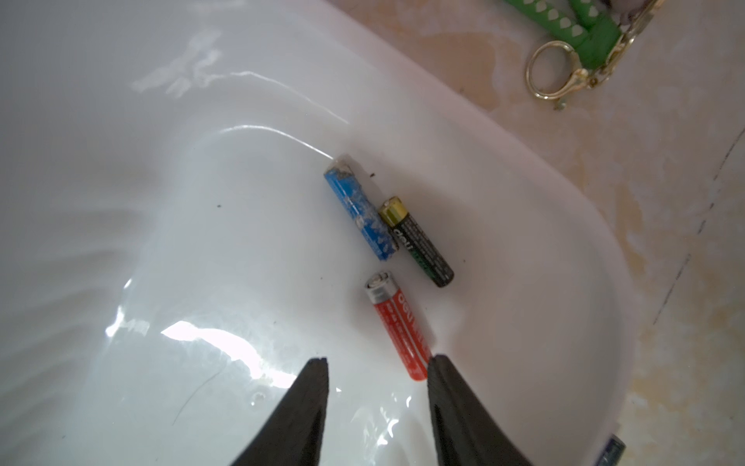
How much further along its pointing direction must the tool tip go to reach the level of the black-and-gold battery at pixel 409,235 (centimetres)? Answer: Around 3.6 cm to go.
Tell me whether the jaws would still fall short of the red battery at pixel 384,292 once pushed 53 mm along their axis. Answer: nope
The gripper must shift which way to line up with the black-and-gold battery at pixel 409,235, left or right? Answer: Pretty sure it's right.
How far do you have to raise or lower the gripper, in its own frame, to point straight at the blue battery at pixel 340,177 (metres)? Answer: Shift 0.059 m up.
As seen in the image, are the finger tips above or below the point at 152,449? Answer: The finger tips appear above the point at 152,449 in the image.
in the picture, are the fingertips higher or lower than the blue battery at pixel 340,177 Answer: In the picture, the fingertips appear lower than the blue battery at pixel 340,177.
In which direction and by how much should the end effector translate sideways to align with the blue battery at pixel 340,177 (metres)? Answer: 0.015 m left, roughly.
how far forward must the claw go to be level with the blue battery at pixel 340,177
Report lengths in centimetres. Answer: 3.7 cm ahead.
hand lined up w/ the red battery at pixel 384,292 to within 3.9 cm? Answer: yep
